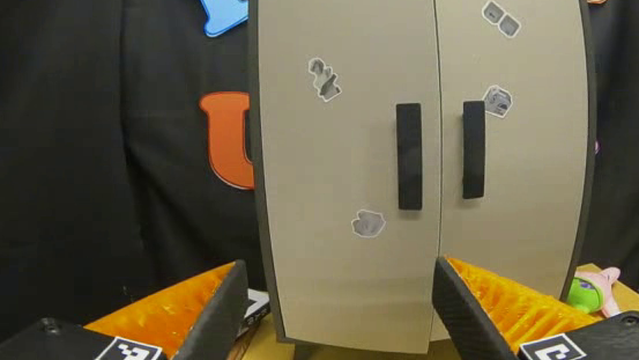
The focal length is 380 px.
Q: What depth would a depth sensor at the camera report for pixel x=425, y=333?
1) 831 millimeters
2) 533 millimeters
A: 2
Q: The tall beige shoe cabinet at x=421, y=101 — depth?
1) 432 millimeters
2) 309 millimeters
3) 605 millimeters
A: 1
Q: Looking from the camera, how much further away is pixel x=104, y=278 than pixel x=399, y=119?
1) 546 millimeters
2) 1655 millimeters
3) 314 millimeters
4) 951 millimeters
A: 1
Q: i need the depth for pixel x=284, y=57
1) 465 millimeters
2) 917 millimeters
A: 1
Q: Determine whether pixel x=328, y=254 is positioned at a distance of less than 270 millimeters from the camera.
1) No
2) Yes
A: 1
